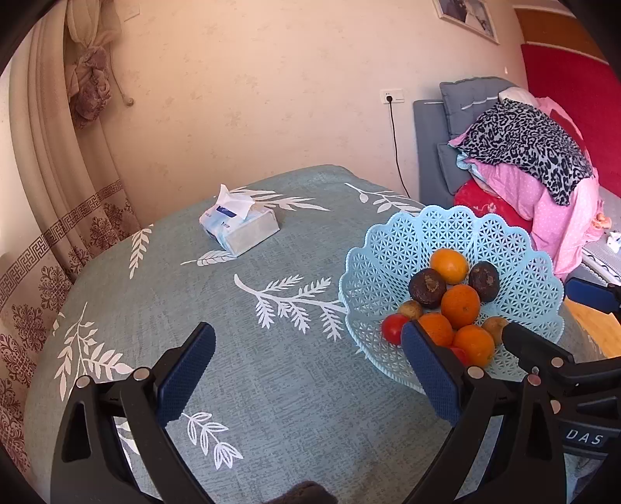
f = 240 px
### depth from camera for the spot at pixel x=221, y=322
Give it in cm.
25.7

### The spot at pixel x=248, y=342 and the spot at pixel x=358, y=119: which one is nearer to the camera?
spot at pixel x=248, y=342

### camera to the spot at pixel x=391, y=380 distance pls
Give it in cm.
16.9

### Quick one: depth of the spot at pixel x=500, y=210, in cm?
94.2

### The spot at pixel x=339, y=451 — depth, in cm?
13.0

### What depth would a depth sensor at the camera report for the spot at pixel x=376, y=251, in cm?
24.4

